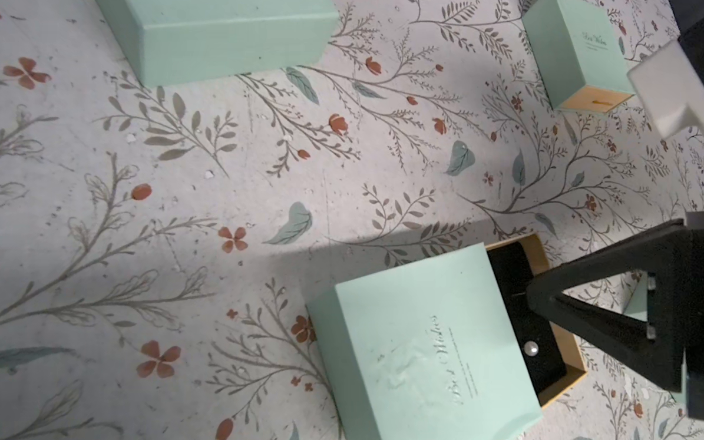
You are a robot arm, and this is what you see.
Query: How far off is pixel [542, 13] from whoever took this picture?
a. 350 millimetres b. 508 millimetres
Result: a. 350 millimetres
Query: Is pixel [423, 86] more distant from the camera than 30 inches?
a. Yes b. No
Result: b. No
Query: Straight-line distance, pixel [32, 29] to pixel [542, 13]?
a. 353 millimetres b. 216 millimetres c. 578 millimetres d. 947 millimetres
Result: a. 353 millimetres
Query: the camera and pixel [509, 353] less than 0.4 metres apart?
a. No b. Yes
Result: b. Yes
